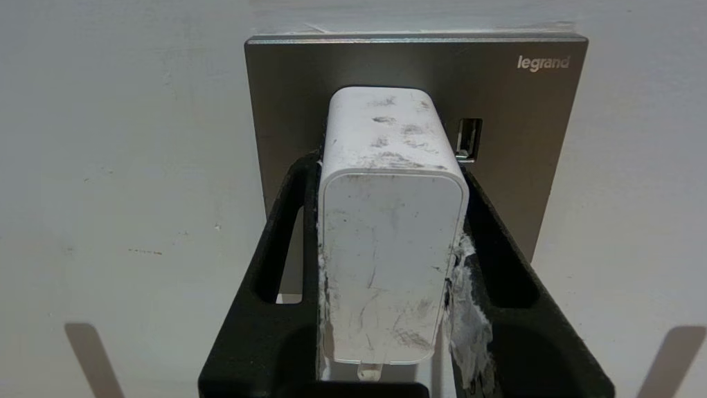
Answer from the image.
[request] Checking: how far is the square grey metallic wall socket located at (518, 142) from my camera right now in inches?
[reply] 4.8
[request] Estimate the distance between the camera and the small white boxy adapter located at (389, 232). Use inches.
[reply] 3.8
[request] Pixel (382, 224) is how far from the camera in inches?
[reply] 3.7
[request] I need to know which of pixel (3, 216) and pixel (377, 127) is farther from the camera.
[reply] pixel (3, 216)
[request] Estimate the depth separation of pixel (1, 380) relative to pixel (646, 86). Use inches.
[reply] 3.0
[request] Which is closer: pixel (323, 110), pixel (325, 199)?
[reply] pixel (325, 199)
